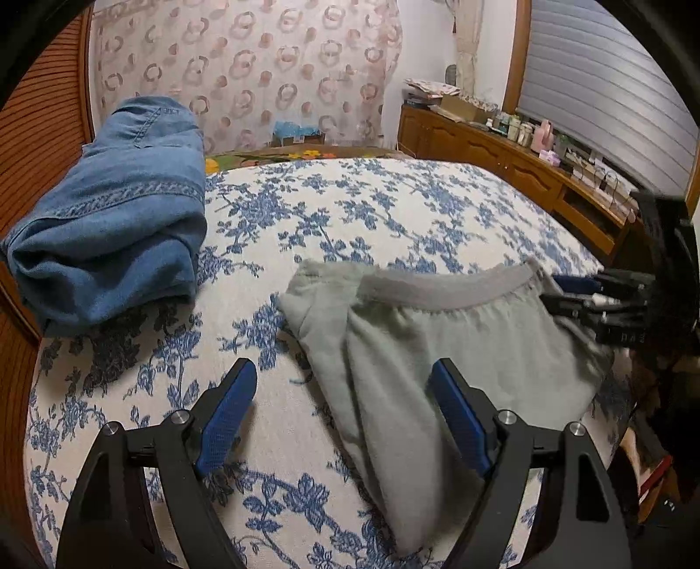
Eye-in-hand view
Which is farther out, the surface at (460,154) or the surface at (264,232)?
surface at (460,154)

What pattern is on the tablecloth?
Blue flowers and leaves on white

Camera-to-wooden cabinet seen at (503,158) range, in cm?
119.8

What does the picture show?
A robot gripper faces a grey garment and folded blue denim on a cloth-covered table, with another gripper at the right and a cluttered wooden cabinet behind.

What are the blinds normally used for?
Covering a window to block light

